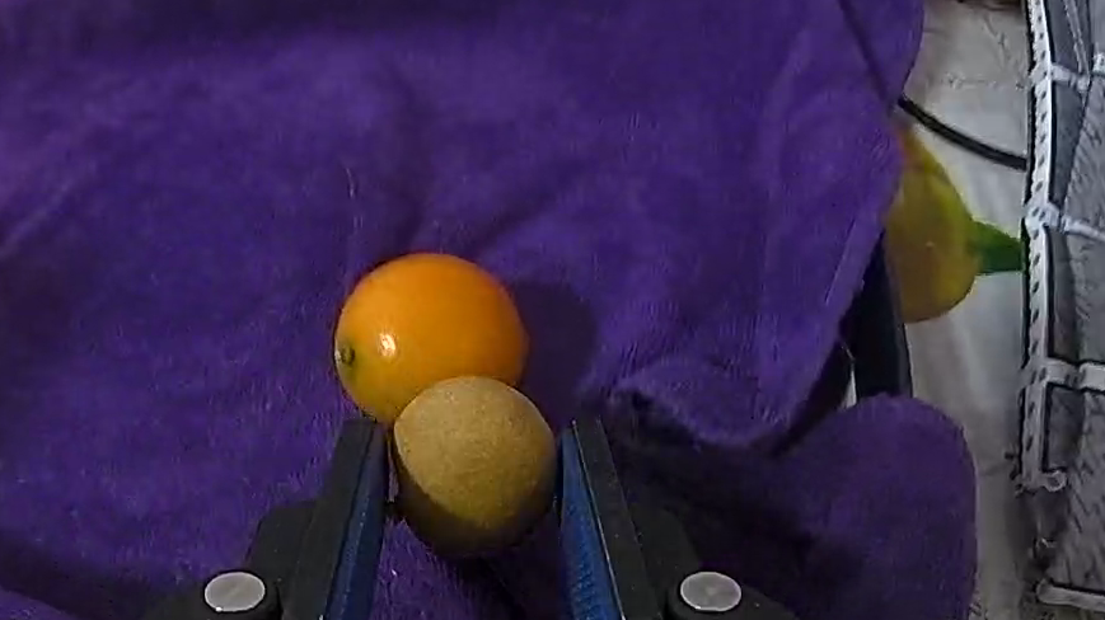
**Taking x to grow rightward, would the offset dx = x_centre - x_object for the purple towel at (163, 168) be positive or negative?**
positive

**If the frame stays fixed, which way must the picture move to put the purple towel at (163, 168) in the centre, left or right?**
right

